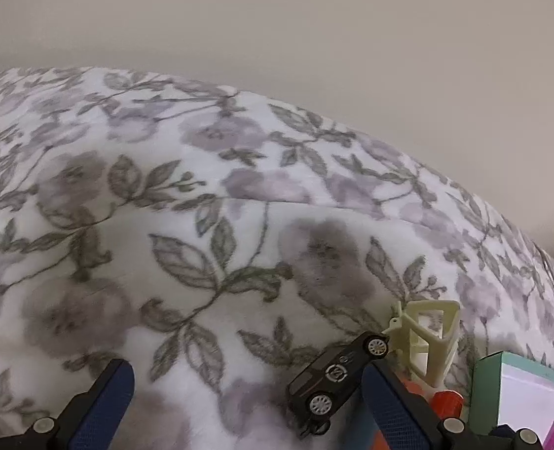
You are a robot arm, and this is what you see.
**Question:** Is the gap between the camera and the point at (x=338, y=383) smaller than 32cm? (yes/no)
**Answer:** yes

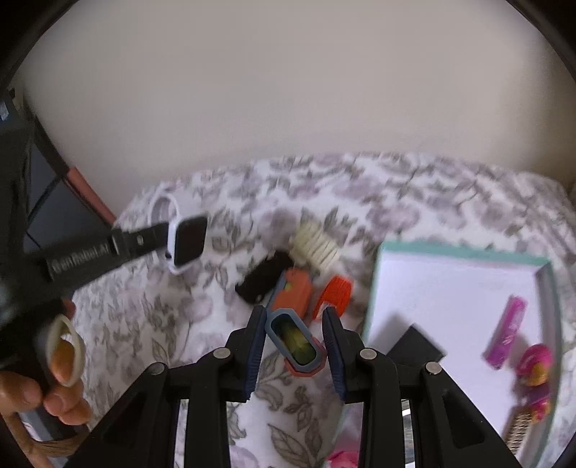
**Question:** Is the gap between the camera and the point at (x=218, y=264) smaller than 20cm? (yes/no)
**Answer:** no

